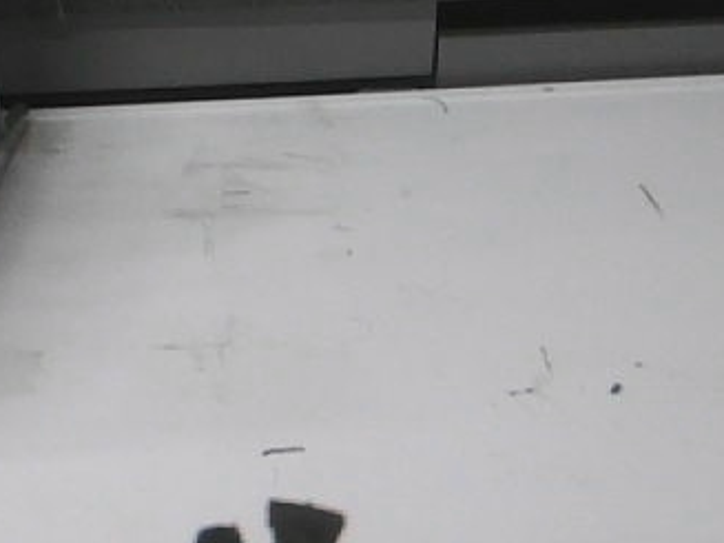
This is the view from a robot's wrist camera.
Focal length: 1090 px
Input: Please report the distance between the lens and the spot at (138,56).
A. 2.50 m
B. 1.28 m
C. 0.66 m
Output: C
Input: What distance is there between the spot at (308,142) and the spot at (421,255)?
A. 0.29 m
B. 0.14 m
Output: B
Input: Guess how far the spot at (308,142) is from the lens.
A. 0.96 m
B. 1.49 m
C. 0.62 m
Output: C
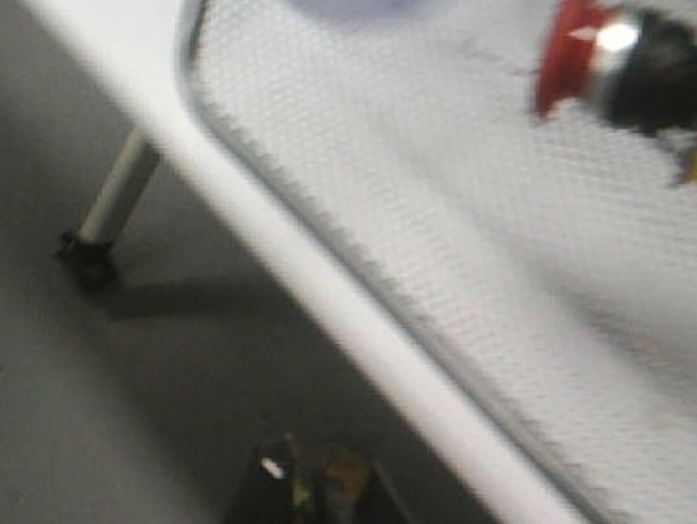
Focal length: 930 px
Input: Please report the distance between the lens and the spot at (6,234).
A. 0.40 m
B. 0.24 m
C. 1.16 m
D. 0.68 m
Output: C
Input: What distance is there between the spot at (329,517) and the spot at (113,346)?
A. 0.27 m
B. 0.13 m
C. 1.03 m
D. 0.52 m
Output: C
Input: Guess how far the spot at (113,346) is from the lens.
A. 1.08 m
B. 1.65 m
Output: A
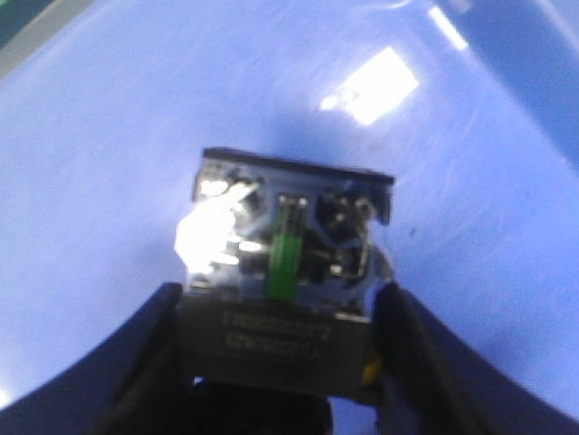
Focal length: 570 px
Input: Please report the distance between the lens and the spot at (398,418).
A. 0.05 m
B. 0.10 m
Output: B
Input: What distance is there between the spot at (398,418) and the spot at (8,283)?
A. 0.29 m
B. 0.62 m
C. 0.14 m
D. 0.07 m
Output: C
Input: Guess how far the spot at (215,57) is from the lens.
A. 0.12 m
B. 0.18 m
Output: B
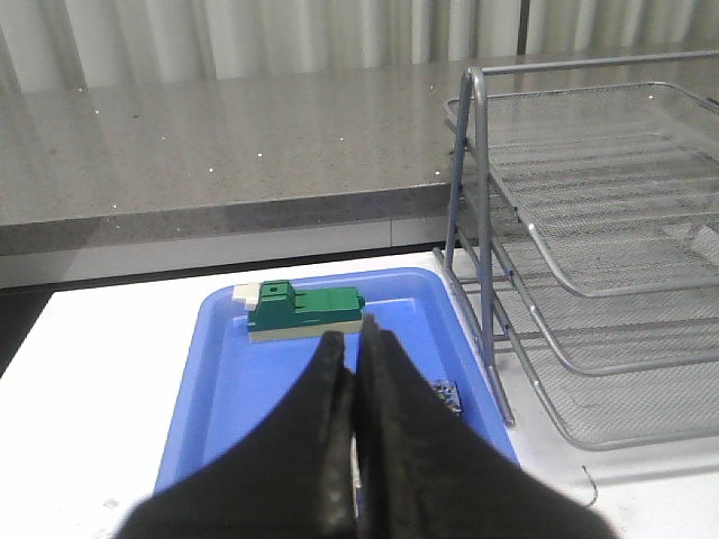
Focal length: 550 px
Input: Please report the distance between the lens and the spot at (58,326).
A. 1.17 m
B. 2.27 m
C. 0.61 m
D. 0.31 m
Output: C
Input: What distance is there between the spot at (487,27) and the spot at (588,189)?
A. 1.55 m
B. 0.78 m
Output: B
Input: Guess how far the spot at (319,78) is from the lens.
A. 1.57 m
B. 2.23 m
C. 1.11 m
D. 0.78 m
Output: C
